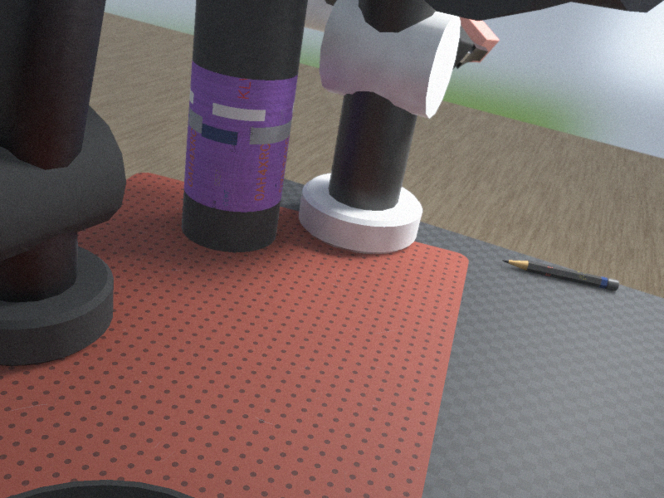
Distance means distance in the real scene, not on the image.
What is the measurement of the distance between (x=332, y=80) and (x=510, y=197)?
303.3 centimetres

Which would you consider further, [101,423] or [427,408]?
[427,408]

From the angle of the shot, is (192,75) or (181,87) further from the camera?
(181,87)

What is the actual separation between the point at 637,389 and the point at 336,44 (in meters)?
0.367

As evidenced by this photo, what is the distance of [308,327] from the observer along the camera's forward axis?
53.3 centimetres

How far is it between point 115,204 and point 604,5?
12.53 inches

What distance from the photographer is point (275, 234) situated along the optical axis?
0.654 m

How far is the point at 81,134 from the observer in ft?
1.375

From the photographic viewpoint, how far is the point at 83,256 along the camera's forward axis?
1.657 feet

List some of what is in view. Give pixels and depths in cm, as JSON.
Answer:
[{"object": "pencil", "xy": [566, 274], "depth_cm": 67.0}]

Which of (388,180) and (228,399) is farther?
(388,180)

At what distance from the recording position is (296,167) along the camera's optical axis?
342.2 centimetres

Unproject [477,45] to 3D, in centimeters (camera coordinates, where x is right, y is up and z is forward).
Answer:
(18.9, 26.5, 90.9)

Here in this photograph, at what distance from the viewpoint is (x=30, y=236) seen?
16.22 inches

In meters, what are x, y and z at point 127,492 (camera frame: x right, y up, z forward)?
(-0.087, -0.104, 0.298)

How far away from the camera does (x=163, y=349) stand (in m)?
0.481

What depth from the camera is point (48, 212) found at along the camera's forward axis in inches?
16.25

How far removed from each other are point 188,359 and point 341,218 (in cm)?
22.0
